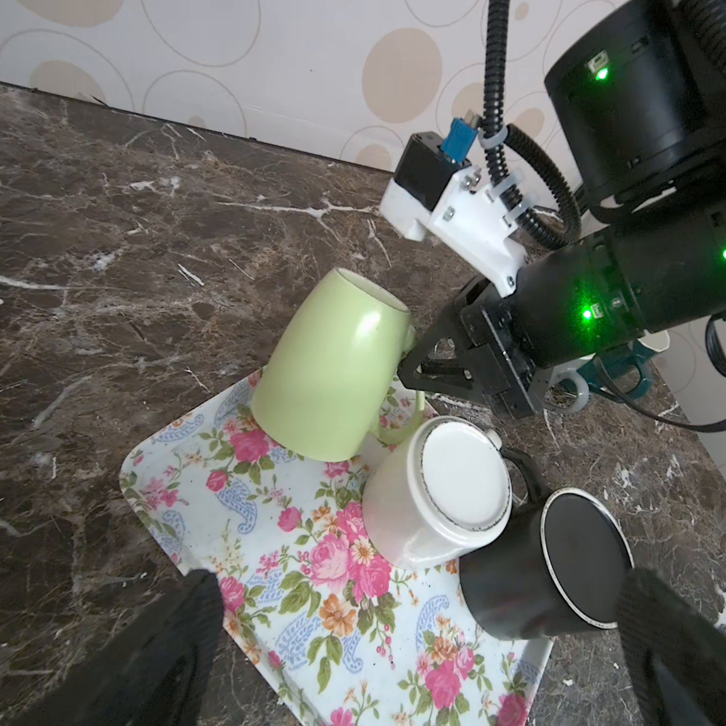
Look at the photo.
Suppose the green mug seen at 327,376 and the white mug seen at 436,500 switched positions. On which side of the white mug seen at 436,500 would the green mug seen at 327,376 then be, right or left? Right.
Someone faces the lens and wants the white mug seen at 436,500. Starting from the green mug seen at 327,376, which way should they reach, their right or left? Left.
For a loop over y counting down from height-1 in top-left-origin pixel coordinates, which is reached first, the green mug seen at 327,376 or the white mug seen at 436,500? The white mug.
